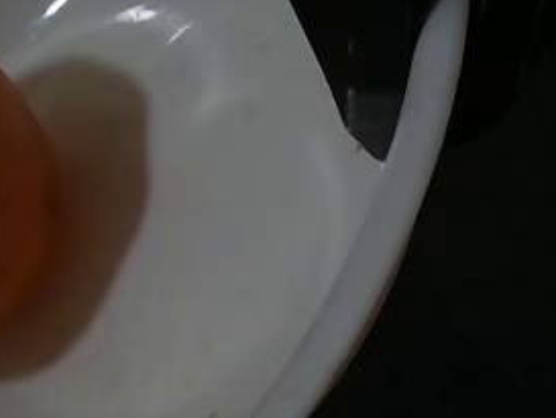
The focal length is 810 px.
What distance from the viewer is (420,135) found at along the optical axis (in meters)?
0.075

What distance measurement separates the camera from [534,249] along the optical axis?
1.734 feet

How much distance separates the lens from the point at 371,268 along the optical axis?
7.5 cm

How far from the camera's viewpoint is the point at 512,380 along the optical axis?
1.675 feet

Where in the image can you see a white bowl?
[168, 349]

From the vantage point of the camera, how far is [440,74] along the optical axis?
0.076 m

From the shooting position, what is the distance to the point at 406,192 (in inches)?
2.93

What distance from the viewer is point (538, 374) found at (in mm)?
506

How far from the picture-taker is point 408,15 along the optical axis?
0.069 meters
